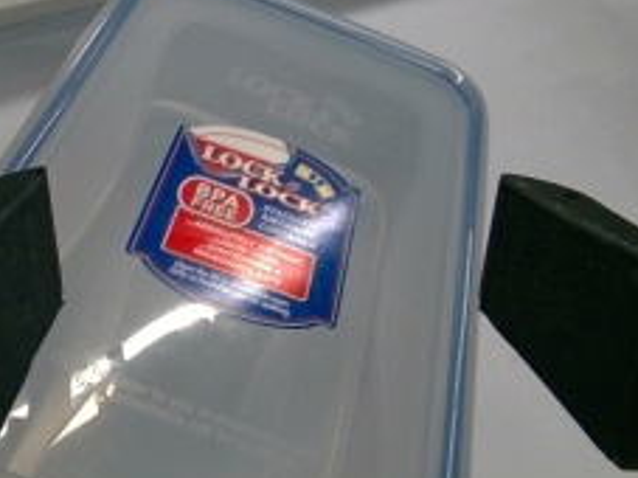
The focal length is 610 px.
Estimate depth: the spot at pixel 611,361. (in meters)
0.086 m
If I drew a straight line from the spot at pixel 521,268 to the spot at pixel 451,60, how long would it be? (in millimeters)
256 mm
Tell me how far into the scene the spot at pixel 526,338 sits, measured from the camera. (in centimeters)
10.0 cm
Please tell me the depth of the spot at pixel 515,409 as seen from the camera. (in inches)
9.2 in
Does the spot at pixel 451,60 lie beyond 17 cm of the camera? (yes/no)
Yes
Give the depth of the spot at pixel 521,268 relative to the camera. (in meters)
0.101 m
